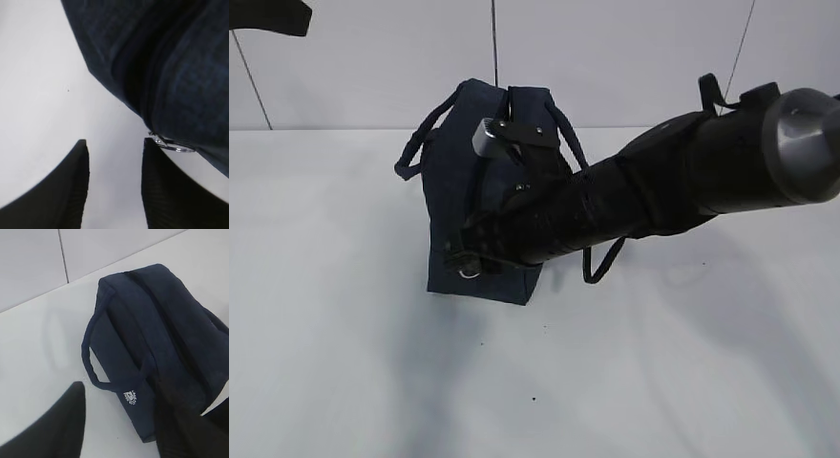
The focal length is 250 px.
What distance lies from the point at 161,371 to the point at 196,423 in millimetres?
213

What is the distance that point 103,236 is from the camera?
1.734ft

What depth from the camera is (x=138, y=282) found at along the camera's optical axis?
353mm

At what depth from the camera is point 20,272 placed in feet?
1.553

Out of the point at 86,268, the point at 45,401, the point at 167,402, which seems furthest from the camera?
the point at 86,268

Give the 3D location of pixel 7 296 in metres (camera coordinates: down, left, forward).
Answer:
(-0.095, 0.215, 0.501)

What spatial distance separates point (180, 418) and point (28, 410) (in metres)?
0.392

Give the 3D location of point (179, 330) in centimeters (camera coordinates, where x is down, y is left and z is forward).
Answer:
(-1.7, -8.4, 31.8)

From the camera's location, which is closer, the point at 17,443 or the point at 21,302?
the point at 17,443

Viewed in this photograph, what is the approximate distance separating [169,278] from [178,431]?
30.5 centimetres

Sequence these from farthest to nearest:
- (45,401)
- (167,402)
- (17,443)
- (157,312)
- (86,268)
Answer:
(86,268), (45,401), (157,312), (167,402), (17,443)

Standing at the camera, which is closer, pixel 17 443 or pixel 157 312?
pixel 17 443

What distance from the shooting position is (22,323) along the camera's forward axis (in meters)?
0.516

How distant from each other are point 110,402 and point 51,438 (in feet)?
1.230

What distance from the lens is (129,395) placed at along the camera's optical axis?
0.345 metres

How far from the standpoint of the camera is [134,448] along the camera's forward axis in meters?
0.405

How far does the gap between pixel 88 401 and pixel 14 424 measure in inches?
4.85

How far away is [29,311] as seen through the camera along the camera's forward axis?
53.2cm

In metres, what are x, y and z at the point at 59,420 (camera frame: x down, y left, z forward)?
(0.026, 0.019, 0.085)

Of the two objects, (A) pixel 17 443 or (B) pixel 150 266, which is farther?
(B) pixel 150 266

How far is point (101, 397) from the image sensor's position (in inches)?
17.50

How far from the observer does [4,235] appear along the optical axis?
39.7cm

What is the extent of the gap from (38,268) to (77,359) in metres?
0.197
